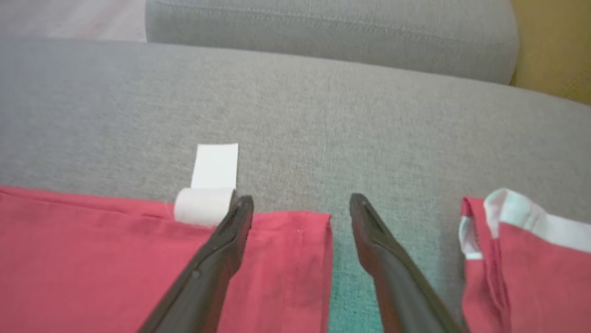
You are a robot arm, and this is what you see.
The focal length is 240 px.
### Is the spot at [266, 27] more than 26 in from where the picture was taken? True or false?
false

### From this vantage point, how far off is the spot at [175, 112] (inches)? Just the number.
6.7

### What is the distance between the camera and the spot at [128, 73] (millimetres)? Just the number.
199

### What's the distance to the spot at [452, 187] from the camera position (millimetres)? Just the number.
145

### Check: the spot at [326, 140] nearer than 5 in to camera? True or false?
false

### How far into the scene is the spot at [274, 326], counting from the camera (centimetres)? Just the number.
10.0

